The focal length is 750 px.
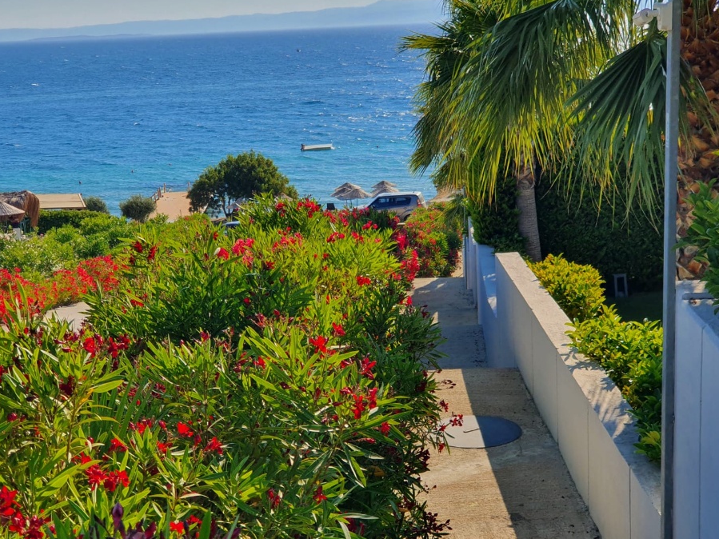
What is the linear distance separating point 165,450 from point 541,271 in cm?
682

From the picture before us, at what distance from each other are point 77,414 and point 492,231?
10.2 m

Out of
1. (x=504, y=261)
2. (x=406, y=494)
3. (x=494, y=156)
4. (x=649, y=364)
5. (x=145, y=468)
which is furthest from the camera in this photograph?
(x=504, y=261)

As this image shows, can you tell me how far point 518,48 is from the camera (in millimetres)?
6040

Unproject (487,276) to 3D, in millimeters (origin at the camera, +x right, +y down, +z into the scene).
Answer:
(1879, 100, 10997)

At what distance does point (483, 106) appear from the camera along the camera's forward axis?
6339 mm

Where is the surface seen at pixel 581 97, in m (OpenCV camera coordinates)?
(1.66, -1.29, 5.61)

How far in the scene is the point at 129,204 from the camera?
43.8m

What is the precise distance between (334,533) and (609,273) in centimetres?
1134

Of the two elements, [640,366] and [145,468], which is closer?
[145,468]

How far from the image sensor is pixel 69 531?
180cm

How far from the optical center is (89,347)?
3.13 meters

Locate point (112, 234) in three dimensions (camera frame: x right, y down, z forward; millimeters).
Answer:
(-7909, -1113, 23896)

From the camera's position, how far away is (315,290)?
5.14m

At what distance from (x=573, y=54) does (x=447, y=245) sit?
15107 millimetres

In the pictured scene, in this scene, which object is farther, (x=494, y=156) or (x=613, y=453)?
(x=494, y=156)

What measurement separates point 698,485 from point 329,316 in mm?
1986

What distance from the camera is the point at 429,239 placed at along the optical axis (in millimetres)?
20555

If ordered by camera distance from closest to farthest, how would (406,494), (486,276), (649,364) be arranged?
(406,494)
(649,364)
(486,276)

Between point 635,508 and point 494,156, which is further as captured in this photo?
point 494,156

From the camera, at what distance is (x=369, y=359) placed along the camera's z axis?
3.68m

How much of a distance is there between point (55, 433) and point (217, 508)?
2.03 feet

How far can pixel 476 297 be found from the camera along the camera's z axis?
44.5 ft
